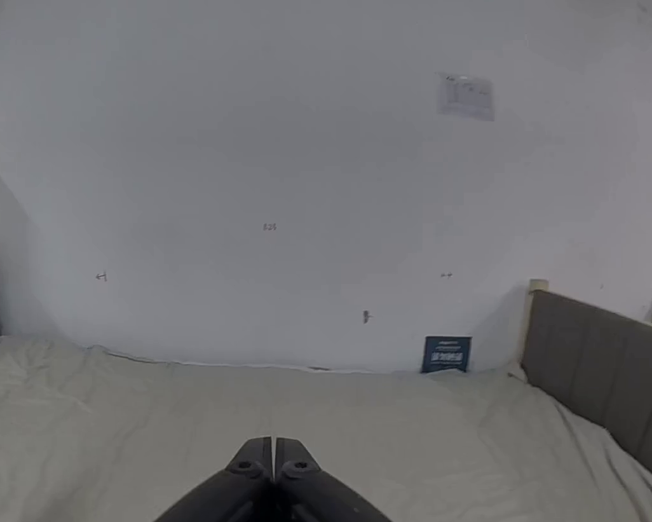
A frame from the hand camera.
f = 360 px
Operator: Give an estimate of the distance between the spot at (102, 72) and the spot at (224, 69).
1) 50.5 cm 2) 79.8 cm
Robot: 1)
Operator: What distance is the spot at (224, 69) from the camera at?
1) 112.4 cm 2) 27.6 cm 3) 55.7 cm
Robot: 1)
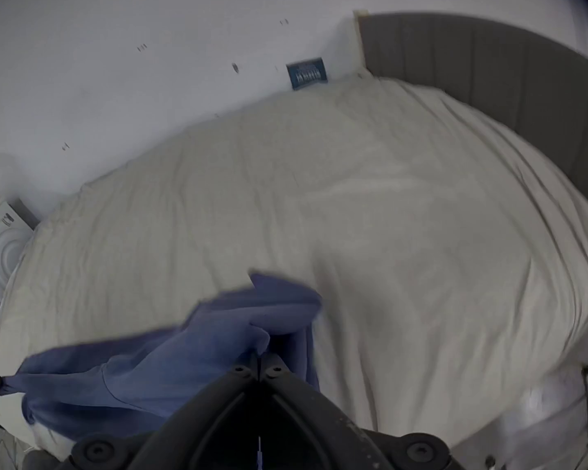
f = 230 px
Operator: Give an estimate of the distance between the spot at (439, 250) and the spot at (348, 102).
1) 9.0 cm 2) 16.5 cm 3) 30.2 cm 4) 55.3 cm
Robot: 4)
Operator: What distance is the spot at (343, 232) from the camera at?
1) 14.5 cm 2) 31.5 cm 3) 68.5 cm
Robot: 2)
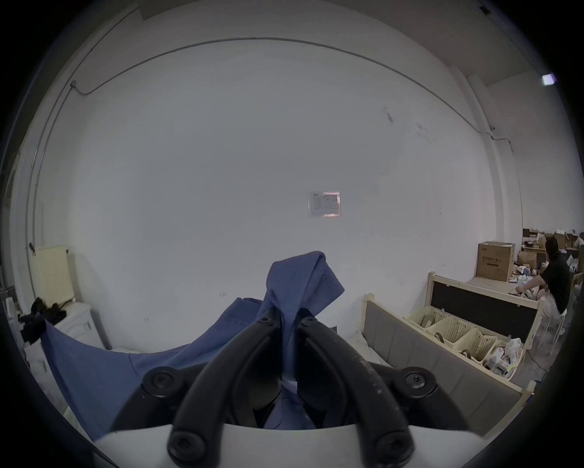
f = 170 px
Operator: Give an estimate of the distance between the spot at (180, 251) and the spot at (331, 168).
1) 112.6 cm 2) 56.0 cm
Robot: 1)
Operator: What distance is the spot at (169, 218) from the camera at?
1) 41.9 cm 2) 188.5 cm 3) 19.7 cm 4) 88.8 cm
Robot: 4)
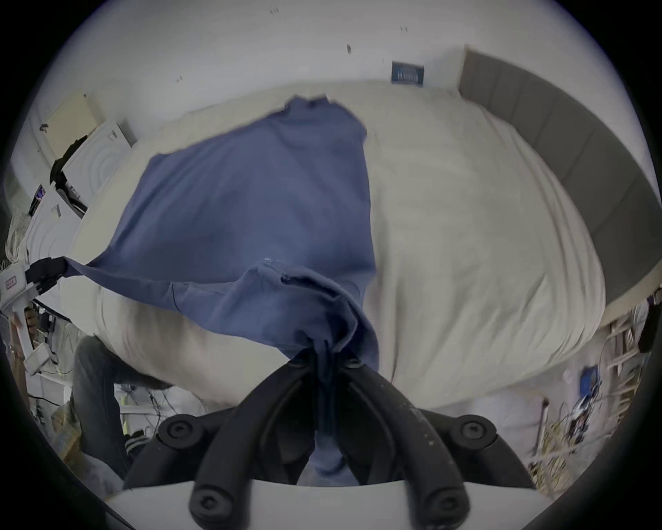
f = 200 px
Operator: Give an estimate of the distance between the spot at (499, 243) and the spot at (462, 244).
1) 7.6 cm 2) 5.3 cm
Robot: 1)
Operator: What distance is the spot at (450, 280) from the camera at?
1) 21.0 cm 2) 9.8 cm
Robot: 1)
